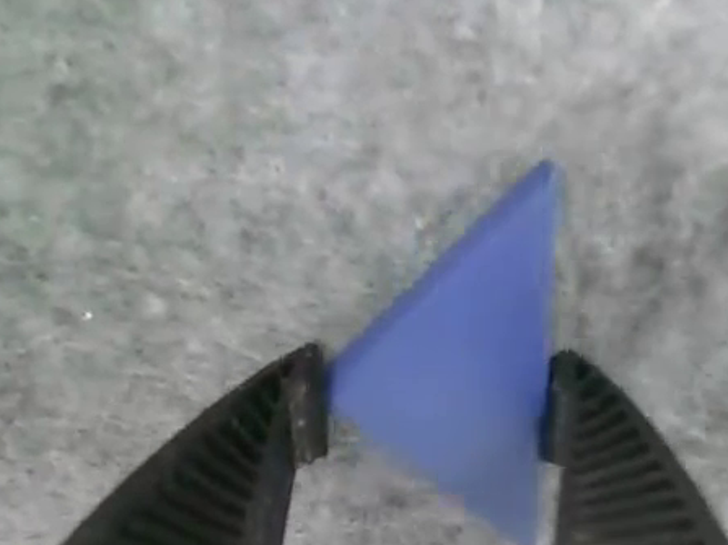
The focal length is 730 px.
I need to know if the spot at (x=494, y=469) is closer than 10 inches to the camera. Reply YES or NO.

YES

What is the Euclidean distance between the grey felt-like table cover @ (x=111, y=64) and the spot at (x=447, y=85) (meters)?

0.045 meters

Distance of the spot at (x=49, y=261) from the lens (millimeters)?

113 millimeters

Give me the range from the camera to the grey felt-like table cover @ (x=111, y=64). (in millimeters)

99 millimeters

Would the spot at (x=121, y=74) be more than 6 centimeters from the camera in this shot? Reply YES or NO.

YES

